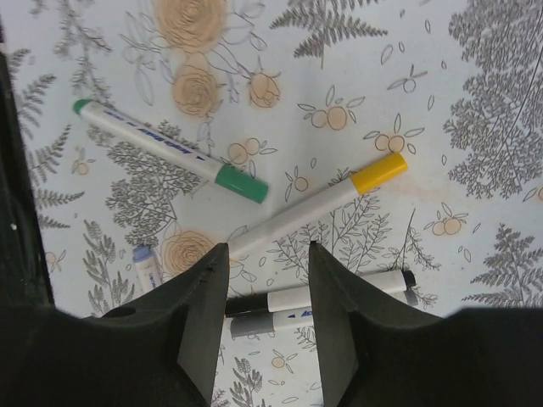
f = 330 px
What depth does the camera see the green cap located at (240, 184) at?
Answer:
8 inches.
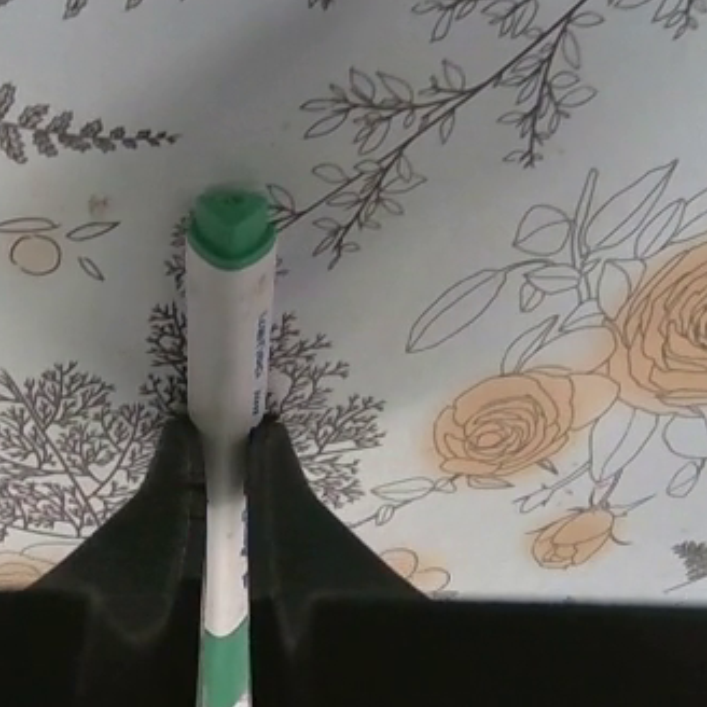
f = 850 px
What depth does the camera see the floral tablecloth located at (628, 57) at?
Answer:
5 inches.
